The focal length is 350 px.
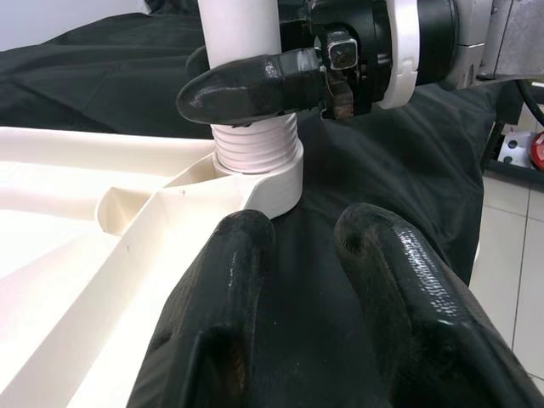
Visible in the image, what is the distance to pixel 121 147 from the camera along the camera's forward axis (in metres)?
0.229

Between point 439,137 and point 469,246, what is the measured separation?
98 mm

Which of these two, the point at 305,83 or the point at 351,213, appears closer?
the point at 351,213

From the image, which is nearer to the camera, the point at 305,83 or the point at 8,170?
the point at 305,83

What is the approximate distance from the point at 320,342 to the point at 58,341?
0.114m

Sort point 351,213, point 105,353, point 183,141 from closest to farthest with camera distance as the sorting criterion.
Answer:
point 351,213
point 105,353
point 183,141

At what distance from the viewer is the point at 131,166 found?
0.775 ft

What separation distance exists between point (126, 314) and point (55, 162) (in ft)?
0.502

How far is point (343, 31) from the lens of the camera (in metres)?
0.156

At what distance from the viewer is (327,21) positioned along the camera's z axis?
6.11 inches

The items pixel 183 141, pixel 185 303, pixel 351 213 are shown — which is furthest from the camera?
pixel 183 141

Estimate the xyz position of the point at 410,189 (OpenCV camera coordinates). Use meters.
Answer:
(0.096, -0.010, 0.247)

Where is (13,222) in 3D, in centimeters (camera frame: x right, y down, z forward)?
(-17.8, 1.3, 23.1)

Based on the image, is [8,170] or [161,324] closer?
[161,324]

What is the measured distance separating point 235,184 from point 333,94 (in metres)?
0.071

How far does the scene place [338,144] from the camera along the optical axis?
0.279 metres

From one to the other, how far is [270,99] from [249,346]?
12.0 centimetres

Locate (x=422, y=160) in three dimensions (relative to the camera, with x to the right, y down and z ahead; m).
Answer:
(0.112, -0.033, 0.266)

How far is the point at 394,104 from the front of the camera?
177mm

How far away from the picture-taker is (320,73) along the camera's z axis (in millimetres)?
158

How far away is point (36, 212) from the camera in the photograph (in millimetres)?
236

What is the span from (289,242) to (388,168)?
0.330 feet

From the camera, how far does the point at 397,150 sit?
0.900 ft
